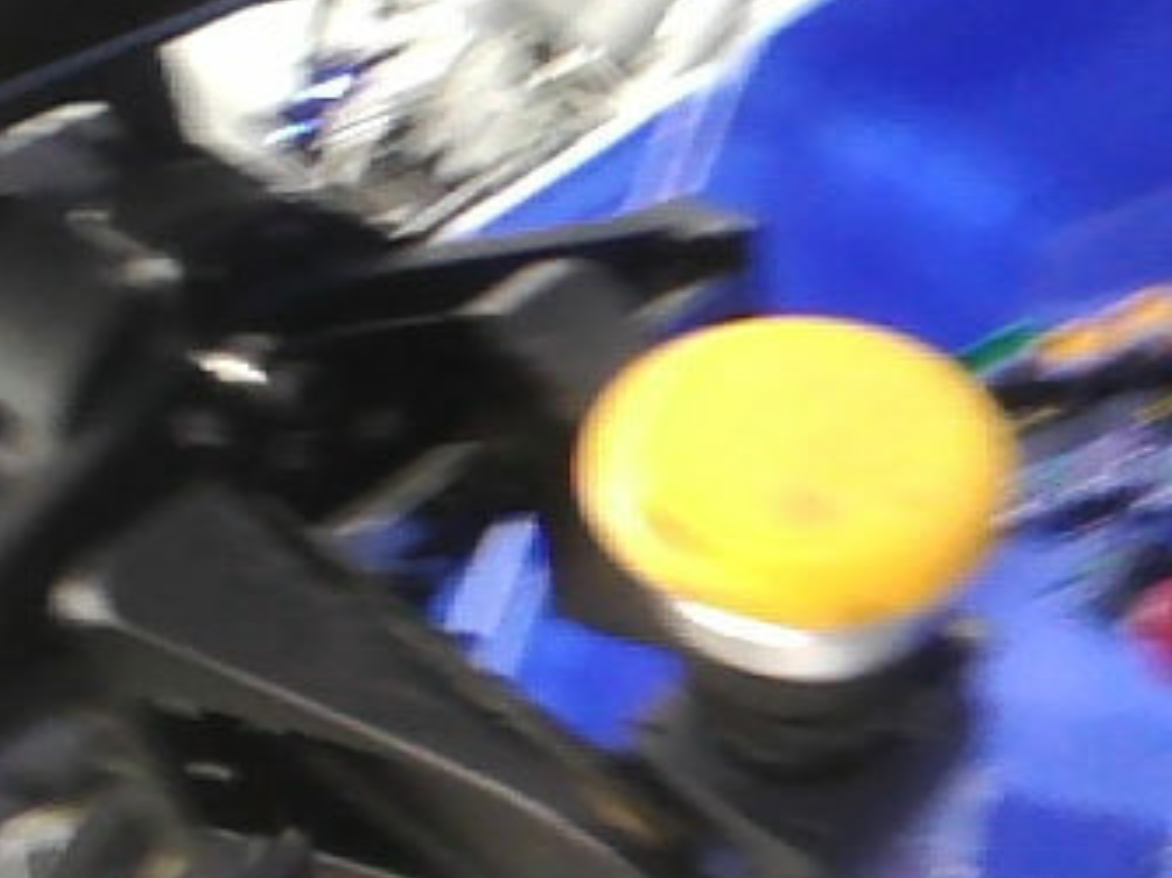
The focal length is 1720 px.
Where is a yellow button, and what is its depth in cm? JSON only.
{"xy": [802, 473], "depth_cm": 15.9}
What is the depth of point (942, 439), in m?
0.164
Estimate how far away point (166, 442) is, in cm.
21.5
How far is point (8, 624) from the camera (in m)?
0.205
